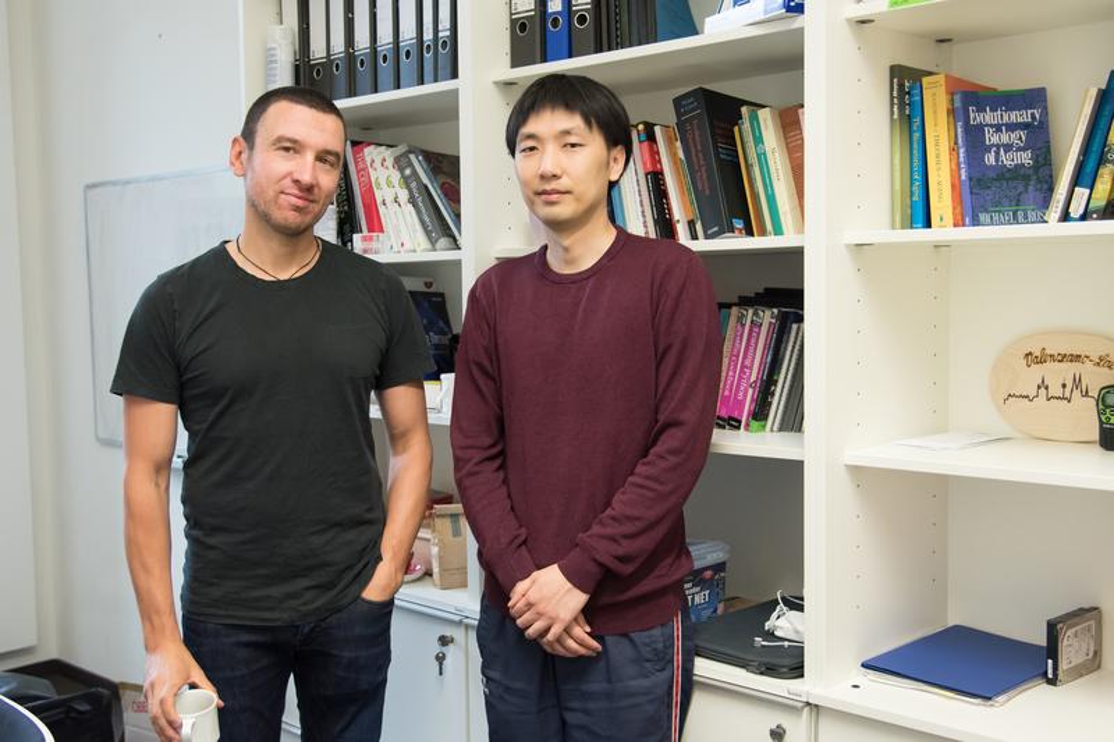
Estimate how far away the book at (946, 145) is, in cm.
181.9
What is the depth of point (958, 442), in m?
1.903
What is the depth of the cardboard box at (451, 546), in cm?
245.5
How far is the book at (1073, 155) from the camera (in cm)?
169.0
